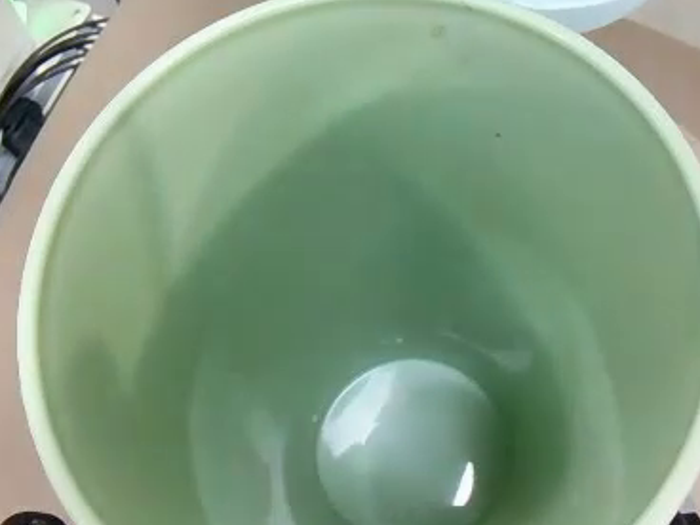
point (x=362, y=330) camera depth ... 17.0 cm
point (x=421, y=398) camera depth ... 18.5 cm
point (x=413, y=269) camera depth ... 15.3 cm
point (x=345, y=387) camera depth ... 18.2 cm
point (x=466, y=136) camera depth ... 11.3 cm
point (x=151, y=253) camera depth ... 10.8 cm
